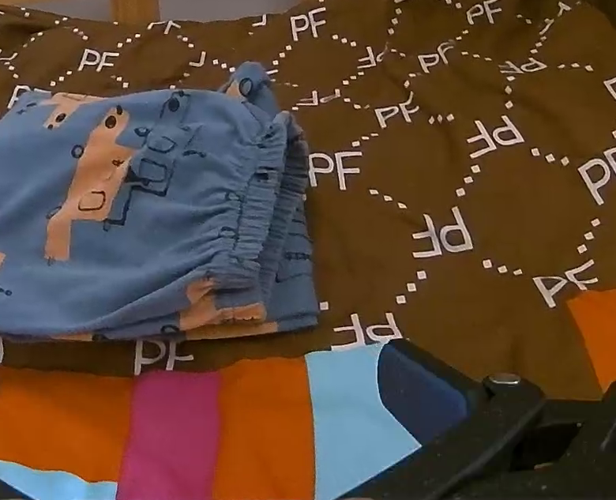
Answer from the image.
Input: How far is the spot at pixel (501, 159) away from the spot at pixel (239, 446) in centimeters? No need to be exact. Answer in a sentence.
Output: I'd say 20 cm.
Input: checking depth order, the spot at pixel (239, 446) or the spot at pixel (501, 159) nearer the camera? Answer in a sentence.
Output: The spot at pixel (239, 446) is closer.
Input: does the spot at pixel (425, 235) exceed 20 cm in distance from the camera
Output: yes
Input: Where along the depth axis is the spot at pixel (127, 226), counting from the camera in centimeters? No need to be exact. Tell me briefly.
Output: Estimated at 28 cm.
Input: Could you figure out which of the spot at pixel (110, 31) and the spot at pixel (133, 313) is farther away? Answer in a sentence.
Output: The spot at pixel (110, 31) is deeper.
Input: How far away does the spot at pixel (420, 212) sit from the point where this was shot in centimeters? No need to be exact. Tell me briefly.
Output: Maybe 31 cm.
